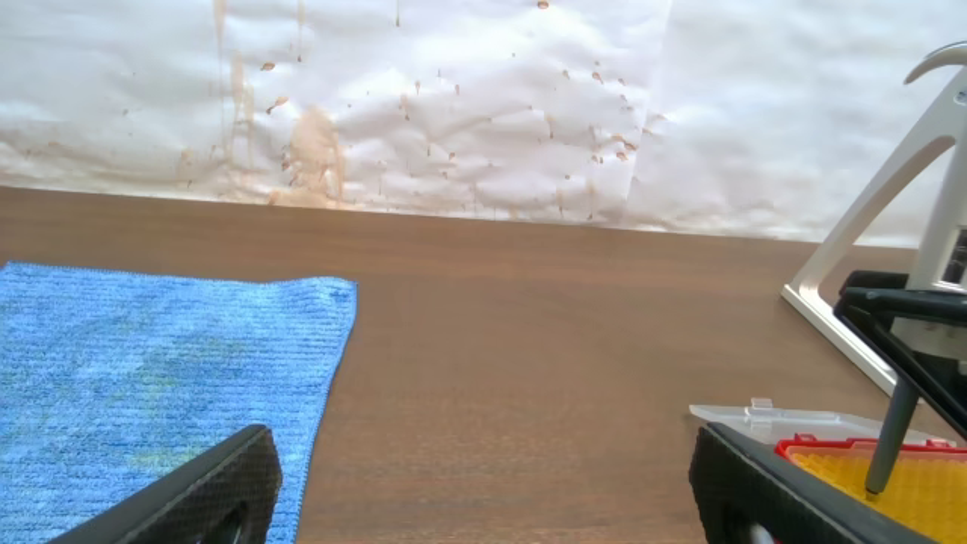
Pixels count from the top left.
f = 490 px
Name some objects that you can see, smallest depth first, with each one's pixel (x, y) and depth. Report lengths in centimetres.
- blue cloth: [111, 383], 32.0 cm
- clear plastic case: [760, 420], 35.6 cm

